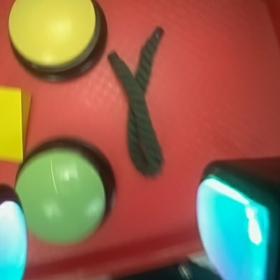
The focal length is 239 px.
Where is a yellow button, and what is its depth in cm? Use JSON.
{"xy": [53, 24], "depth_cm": 19.0}
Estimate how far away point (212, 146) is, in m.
0.217
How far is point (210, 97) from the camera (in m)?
0.219
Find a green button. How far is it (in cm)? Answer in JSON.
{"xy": [62, 192], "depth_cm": 18.5}
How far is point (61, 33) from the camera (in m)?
0.190
